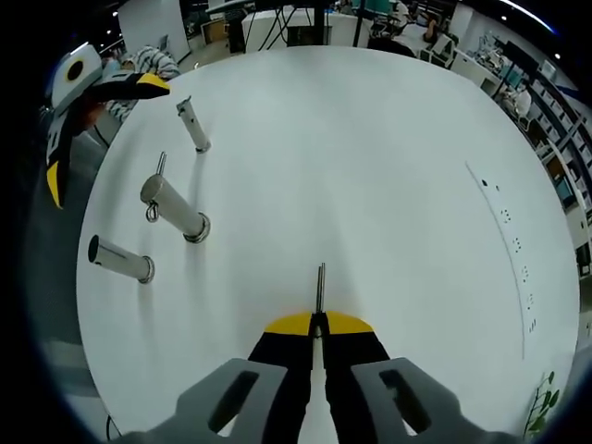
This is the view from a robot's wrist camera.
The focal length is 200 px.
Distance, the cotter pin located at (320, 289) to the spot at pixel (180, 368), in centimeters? ~13.2 cm
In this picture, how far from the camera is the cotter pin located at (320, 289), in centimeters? ~12.9 cm
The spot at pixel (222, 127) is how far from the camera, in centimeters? ~19.5 cm
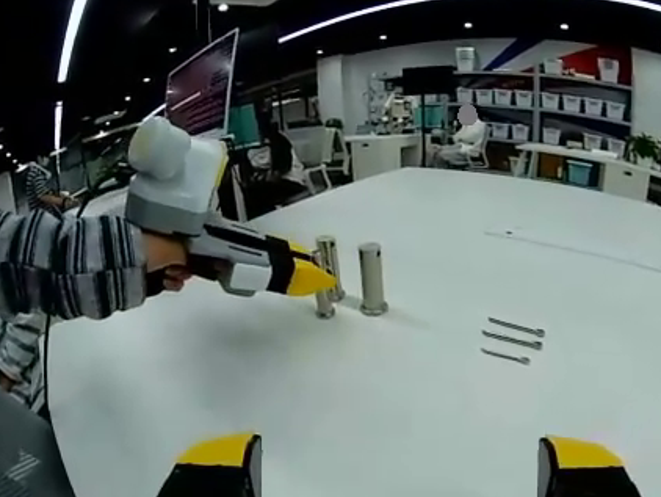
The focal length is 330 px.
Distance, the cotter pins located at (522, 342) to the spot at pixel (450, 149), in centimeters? ~403.4 cm
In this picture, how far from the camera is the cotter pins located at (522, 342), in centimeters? ~22.6 cm
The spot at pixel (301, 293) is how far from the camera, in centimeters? ~26.4 cm
